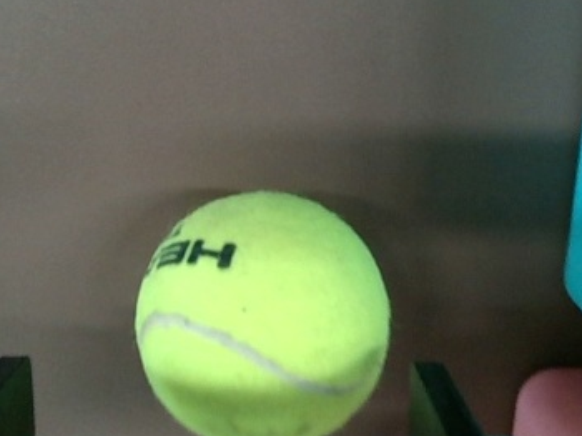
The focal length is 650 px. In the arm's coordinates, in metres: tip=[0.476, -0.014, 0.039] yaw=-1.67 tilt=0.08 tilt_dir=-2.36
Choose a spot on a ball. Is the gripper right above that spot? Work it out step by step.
Ball: at (263, 322)
Where the gripper would land: (226, 376)
Offset right in the picture ≈ 0.009 m
Offset up in the picture ≈ 0.023 m
Picture right, in the arm's axes = (cos(yaw), sin(yaw)) = (cos(-1.67), sin(-1.67)) = (-0.099, -0.995)
Picture up, in the arm's axes = (-sin(yaw), cos(yaw)) = (0.995, -0.099)
Move = offset right · picture right + offset up · picture up = 0.009 · (-0.099, -0.995) + 0.023 · (0.995, -0.099) = (0.022, -0.011) m
Target = tip + move = (0.476, -0.014) + (0.022, -0.011) = (0.498, -0.025) m
Distance to move = √(0.022² + (-0.011)²) = 0.025 m
Lined up (within 0.02 m)? 0.025 ≥ 0.02, so no
